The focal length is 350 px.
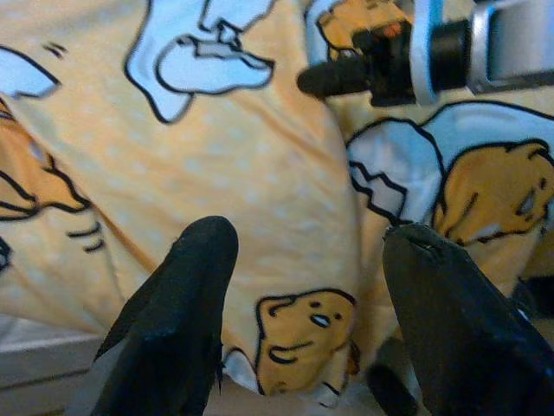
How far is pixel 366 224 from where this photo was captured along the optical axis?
345 mm

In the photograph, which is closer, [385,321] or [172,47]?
[172,47]

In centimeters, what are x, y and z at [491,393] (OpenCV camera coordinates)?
(3.6, 3.1, 6.0)

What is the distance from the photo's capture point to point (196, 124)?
333 mm

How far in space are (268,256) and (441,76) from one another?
201mm

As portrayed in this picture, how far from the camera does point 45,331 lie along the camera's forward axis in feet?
1.191

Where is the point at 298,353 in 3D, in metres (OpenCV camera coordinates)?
(0.018, 0.147, 0.359)

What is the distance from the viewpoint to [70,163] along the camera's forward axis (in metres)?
0.300

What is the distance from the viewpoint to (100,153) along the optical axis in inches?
12.60

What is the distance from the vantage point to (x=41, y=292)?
0.963ft

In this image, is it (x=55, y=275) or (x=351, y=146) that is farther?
(x=351, y=146)

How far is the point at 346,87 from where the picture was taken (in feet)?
0.948

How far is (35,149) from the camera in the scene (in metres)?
0.307

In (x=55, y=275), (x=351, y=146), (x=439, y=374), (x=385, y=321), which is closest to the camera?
(x=439, y=374)

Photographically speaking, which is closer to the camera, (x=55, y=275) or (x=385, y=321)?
(x=55, y=275)

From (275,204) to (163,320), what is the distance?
0.269m

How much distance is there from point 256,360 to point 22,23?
43.1cm

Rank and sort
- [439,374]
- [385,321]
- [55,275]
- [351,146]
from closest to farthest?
1. [439,374]
2. [55,275]
3. [351,146]
4. [385,321]

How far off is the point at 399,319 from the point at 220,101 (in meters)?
0.290

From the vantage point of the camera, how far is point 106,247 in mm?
297

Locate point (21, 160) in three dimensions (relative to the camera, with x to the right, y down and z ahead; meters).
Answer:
(-0.226, -0.043, 0.304)

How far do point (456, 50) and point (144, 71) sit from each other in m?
0.284

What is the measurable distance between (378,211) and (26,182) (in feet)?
1.042
